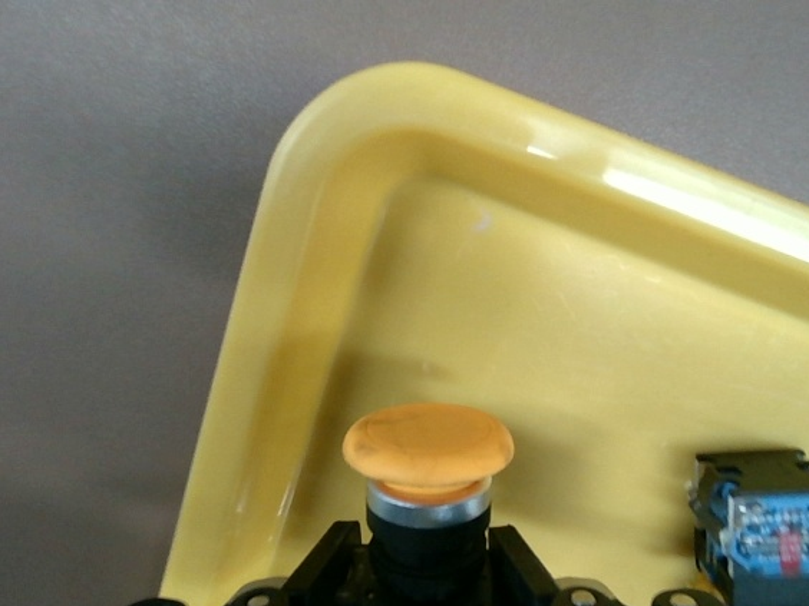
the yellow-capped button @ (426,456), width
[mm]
About 39 millimetres

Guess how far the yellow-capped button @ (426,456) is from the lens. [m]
About 0.121 metres

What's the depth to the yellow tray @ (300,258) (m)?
About 0.141 metres

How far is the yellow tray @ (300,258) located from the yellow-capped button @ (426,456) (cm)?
About 6.0 centimetres

